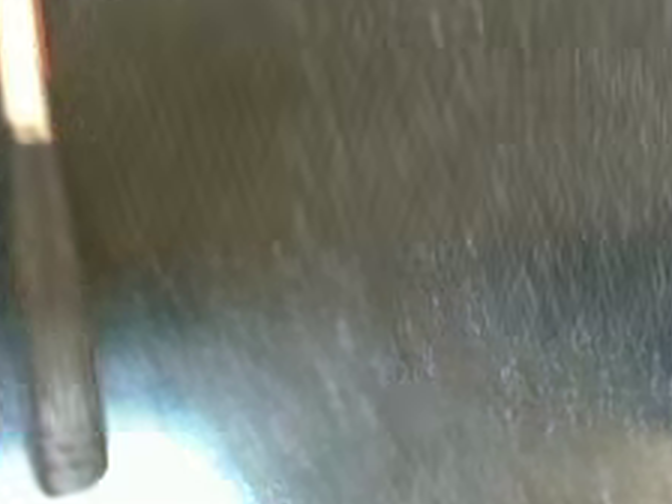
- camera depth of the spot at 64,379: 8.3 in.
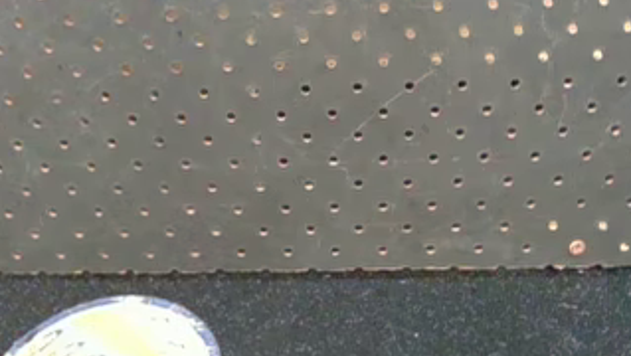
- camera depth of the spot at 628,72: 12.5 in.
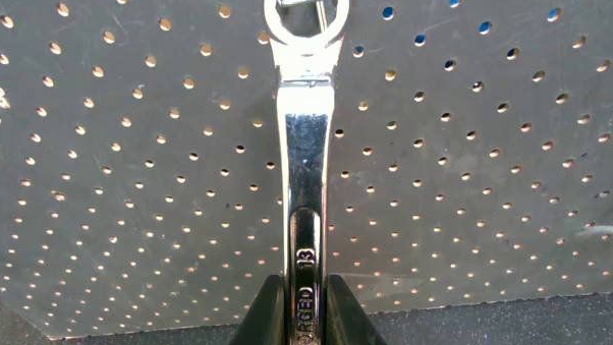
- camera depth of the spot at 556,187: 7.4 in.
